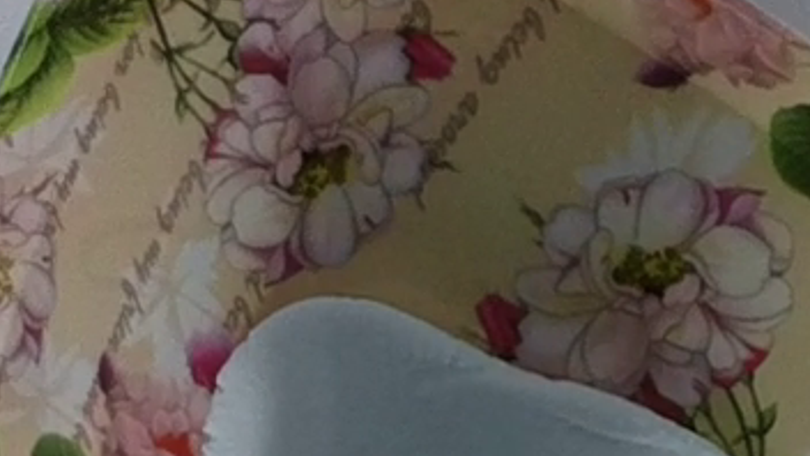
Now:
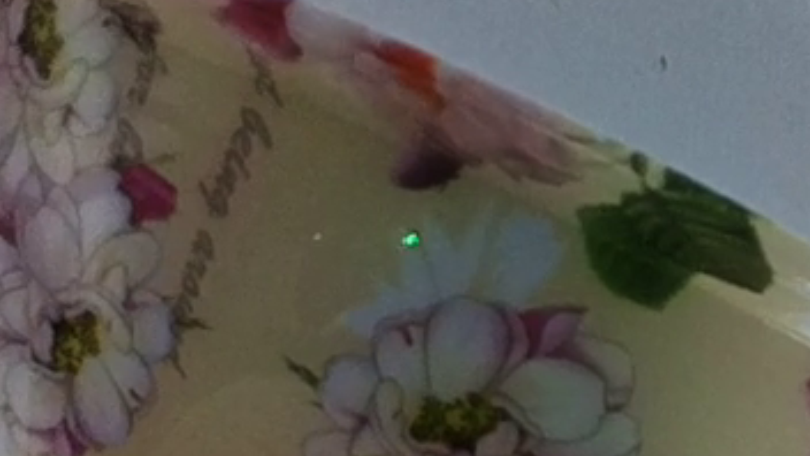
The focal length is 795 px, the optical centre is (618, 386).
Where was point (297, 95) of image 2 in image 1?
[573, 5]
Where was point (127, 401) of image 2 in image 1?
[359, 226]
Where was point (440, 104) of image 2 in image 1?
[706, 12]
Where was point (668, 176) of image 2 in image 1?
out of view
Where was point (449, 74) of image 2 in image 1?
out of view
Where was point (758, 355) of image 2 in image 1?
out of view
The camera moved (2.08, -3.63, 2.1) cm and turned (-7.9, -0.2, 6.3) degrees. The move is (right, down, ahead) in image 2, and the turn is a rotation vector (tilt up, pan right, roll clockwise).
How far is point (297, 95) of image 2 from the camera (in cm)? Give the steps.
In image 1: (573, 5)
Lens distortion: too large to triangulate
Estimated depth ~ 7.5 cm
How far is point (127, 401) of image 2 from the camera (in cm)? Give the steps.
In image 1: (359, 226)
Lens distortion: too large to triangulate
Estimated depth ~ 8.7 cm
